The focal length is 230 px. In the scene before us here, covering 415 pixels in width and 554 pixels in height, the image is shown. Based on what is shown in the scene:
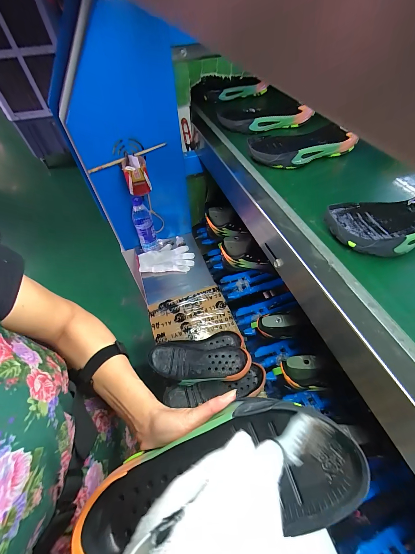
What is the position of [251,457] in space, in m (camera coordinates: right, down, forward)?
(0.035, 0.144, 0.188)

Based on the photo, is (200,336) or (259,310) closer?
(200,336)

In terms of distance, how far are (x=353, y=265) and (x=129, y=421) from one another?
0.39 m

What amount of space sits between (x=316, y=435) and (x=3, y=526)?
258 mm

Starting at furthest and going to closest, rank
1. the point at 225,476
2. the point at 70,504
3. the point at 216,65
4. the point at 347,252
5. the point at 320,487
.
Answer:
the point at 216,65, the point at 347,252, the point at 70,504, the point at 320,487, the point at 225,476

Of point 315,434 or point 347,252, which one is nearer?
point 315,434

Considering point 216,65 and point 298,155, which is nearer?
point 298,155

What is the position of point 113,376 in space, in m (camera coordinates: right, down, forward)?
(-0.130, 0.139, 0.327)

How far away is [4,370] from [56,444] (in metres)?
0.09

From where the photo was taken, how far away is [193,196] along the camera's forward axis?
896 mm

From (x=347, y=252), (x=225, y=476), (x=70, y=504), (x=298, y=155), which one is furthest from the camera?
(x=298, y=155)

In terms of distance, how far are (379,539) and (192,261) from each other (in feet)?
2.62

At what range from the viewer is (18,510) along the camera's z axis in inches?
7.14

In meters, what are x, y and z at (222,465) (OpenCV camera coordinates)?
(0.012, 0.150, 0.187)

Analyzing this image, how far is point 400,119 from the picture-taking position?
529mm

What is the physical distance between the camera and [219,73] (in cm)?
60.9

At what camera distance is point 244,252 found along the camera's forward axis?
80.1cm

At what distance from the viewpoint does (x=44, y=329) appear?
32.0 centimetres

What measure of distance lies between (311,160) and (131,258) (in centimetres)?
76.9

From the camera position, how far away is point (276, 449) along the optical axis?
18.9 centimetres

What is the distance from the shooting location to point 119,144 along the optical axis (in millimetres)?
659

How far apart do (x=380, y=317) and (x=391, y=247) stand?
0.12 metres

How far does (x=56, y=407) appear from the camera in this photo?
0.23 m
